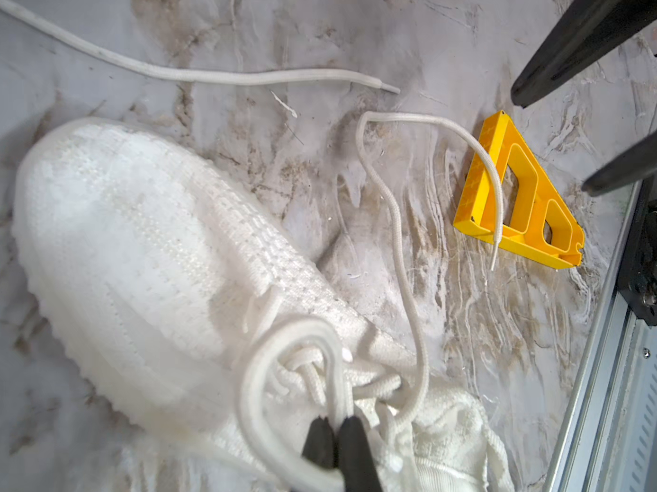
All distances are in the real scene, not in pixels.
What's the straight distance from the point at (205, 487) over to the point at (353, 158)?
17.5 centimetres

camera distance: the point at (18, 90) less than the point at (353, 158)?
yes

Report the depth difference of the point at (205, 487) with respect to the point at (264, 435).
6.5 centimetres

